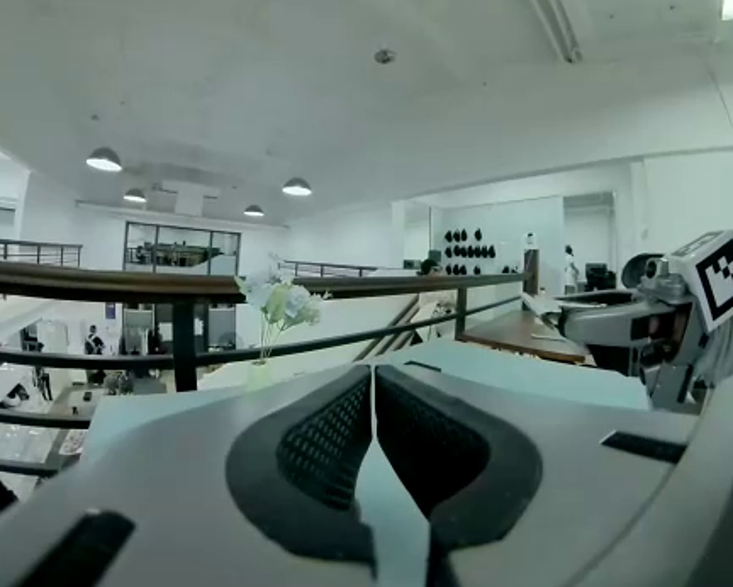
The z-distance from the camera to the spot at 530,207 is 12.9 feet.
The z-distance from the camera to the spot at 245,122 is 10.6 feet.
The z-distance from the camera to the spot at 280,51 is 6.5 feet.
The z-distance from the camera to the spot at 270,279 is 1.6 feet.
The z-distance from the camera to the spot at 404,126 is 11.1 feet.
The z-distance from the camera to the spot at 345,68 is 7.7 feet.
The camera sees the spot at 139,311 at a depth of 16.3 feet.
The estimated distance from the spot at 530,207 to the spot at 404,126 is 8.7 feet.
